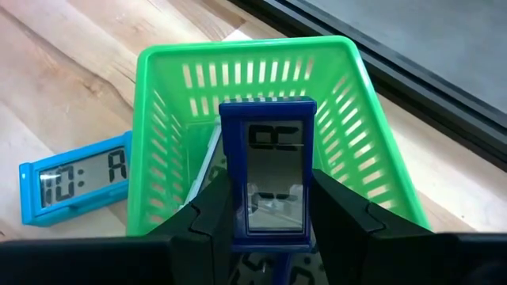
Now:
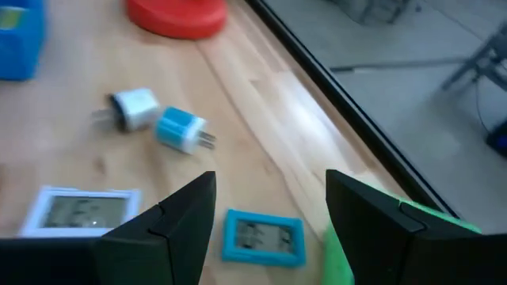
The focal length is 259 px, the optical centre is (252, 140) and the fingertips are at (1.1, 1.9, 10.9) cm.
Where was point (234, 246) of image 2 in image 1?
[43, 205]
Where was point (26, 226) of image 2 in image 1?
out of view
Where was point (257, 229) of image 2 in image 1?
[74, 169]
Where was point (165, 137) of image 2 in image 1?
out of view
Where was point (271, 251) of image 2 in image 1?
[99, 188]
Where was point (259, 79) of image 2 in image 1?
out of view
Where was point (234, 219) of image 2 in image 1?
[36, 173]
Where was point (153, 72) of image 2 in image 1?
out of view
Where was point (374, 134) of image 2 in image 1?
out of view
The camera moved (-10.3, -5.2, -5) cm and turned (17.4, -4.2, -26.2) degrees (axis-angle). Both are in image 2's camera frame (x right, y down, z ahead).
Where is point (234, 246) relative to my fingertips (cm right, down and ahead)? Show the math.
In image 1: (43, 205)
Lens distortion: small
With the camera's turn undone = (43, 205) rotated by (-17.4, 4.2, 26.2) degrees = (35, 186)
Disparity in x = 35 - 234 = -199 px
Pixels from centre = 35 - 252 = -217 px
Depth = (focal length × move right - pixels from centre × move ahead) / disparity = (259 × (-10.3) - (-217) × (-5)) / (-199) = (-2667.7 - 1085) / (-199) = -3752.7 / (-199) = 18.9 cm
Right of the camera = (x - centre x) × depth / focal length = (234 - 252) × 18.9 / 259 = -1.3 cm
Down from the camera = (y - centre y) × depth / focal length = (246 - 140) × 18.9 / 259 = 7.7 cm
Offset = (right, down, depth) - fingertips = (-1.3, 7.7, 18.9) - (1.1, 1.9, 10.9) = (-2.4, 5.8, 8.0) cm
Between the fingers? no
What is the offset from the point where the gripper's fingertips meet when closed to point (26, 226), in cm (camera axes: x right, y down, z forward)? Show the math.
In image 1: out of view, so can't triangulate
Estimated depth ≈ 15.8 cm
Right of the camera ≈ -14.0 cm
Down from the camera ≈ 5.4 cm
Offset = (right, down, depth) - fingertips = (-14.0, 5.4, 15.8) - (1.1, 1.9, 10.9) = (-15.1, 3.5, 4.9) cm
Between the fingers? no
